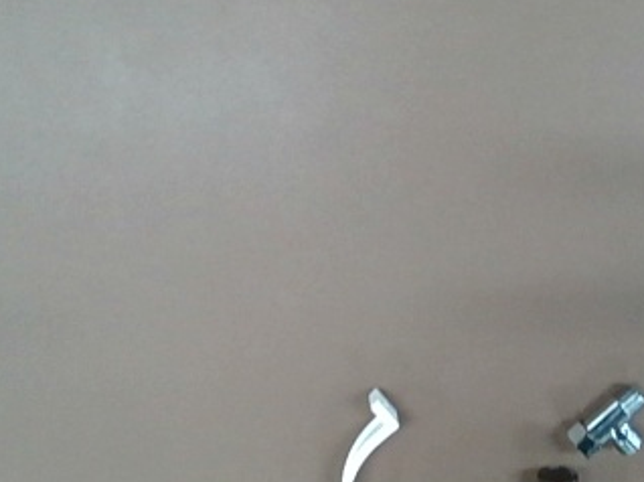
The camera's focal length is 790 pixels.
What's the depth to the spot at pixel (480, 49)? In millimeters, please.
523 mm.

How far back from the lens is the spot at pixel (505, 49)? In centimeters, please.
52.1 cm.

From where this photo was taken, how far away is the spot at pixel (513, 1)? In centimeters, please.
51.6 cm.

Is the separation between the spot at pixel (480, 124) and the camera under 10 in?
Nope.

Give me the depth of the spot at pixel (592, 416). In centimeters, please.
54.2 cm.

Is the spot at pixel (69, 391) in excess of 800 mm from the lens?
Nope.

